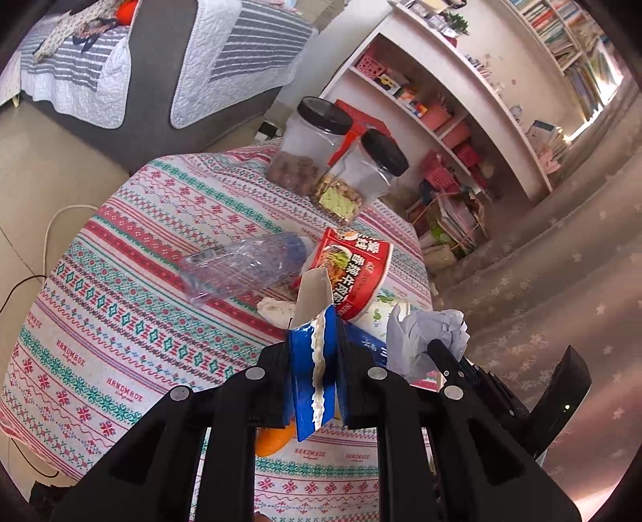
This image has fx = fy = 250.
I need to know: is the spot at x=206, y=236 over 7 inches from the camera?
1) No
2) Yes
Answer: 2)
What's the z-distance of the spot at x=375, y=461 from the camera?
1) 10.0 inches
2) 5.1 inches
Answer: 1)
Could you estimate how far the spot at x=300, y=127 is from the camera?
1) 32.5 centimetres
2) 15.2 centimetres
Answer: 1)
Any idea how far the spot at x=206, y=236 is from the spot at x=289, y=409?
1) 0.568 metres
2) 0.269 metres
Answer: 2)
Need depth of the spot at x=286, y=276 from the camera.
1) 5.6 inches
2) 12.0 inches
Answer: 2)
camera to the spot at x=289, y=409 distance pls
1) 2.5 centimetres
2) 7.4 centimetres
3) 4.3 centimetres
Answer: 2)
